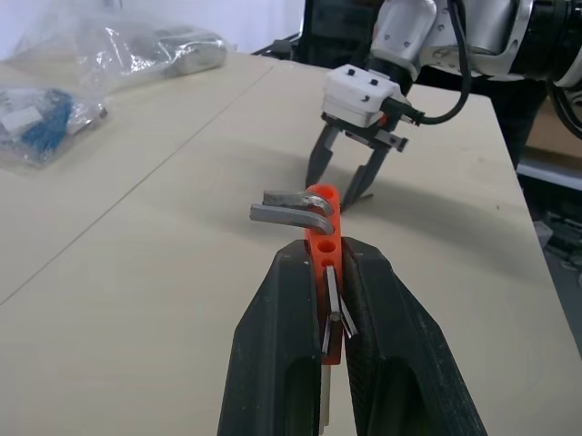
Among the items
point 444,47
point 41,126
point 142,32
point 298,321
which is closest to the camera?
point 298,321

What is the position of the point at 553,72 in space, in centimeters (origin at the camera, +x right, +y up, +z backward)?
(19.8, 11.2, -27.2)

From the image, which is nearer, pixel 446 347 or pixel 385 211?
pixel 446 347

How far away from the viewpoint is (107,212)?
1.051 ft

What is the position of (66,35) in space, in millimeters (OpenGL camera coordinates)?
(-310, 253, -492)

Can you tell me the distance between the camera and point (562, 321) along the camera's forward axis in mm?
272

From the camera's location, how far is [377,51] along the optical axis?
294 mm

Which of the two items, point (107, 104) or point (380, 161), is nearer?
point (380, 161)

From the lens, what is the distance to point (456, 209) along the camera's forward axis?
37.2 cm

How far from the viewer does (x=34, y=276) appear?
0.259 metres

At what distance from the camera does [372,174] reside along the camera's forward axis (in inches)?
13.26

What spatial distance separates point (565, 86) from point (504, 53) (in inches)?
2.24

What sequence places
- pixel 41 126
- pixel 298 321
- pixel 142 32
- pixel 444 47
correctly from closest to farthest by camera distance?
pixel 298 321, pixel 444 47, pixel 41 126, pixel 142 32

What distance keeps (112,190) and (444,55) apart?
31.7cm

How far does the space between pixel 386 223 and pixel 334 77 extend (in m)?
0.141

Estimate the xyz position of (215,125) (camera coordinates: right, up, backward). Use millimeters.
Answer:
(-99, 122, -469)

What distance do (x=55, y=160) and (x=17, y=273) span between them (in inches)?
6.36

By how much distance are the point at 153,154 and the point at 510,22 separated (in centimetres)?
35.1

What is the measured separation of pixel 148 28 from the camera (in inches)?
22.49

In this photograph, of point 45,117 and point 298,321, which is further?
point 45,117

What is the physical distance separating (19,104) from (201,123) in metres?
0.199

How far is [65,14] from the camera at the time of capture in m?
0.526

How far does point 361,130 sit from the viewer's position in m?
0.307
